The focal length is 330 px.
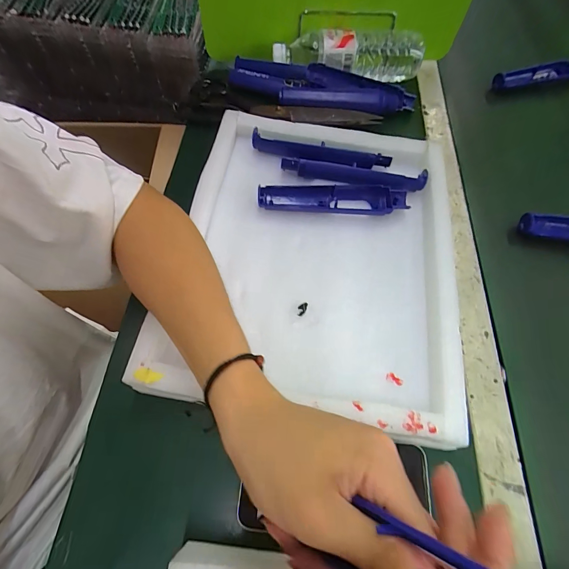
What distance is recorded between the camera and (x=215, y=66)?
54.4cm

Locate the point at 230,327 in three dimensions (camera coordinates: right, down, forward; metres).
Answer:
(-0.039, 0.031, 0.235)

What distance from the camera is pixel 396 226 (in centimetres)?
37.3

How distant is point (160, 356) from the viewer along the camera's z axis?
0.928 feet

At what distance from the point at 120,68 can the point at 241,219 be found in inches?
25.89

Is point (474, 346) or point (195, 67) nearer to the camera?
point (474, 346)

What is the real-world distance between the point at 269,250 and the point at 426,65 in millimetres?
460

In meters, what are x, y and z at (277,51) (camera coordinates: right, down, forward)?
(-0.011, -0.367, 0.516)

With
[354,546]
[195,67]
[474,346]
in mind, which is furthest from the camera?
[195,67]

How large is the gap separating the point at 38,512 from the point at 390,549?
1.403 ft

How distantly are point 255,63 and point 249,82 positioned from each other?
27mm

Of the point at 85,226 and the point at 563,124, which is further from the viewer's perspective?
the point at 563,124

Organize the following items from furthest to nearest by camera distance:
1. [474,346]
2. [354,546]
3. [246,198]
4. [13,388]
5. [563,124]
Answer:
[563,124] → [246,198] → [474,346] → [13,388] → [354,546]

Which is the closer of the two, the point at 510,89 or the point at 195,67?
the point at 510,89

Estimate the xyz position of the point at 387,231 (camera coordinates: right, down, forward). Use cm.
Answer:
(11.7, -6.0, 37.2)

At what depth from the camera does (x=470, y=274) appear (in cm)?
38.6

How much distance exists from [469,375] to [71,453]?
1.546 feet

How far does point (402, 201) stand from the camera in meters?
0.38

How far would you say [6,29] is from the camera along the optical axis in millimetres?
730

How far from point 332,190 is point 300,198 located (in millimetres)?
40

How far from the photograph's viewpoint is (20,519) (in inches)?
14.30

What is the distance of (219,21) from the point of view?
2.037 ft

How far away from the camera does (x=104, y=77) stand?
0.78m
